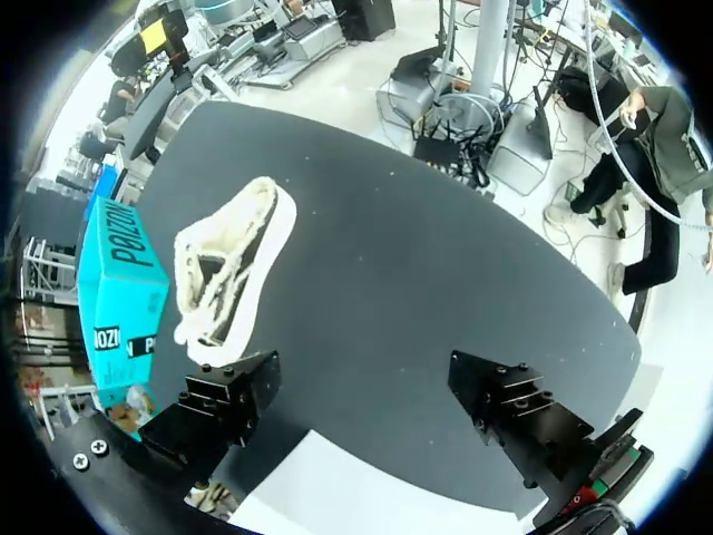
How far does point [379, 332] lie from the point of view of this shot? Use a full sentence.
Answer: Seen from the camera, point [379, 332] lies at a depth of 250 millimeters.
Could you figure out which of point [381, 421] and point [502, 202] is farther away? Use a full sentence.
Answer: Of point [381, 421] and point [502, 202], the more remote from the camera is point [502, 202].
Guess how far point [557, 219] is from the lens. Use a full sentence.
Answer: Looking through the camera, point [557, 219] is about 846 millimeters away.
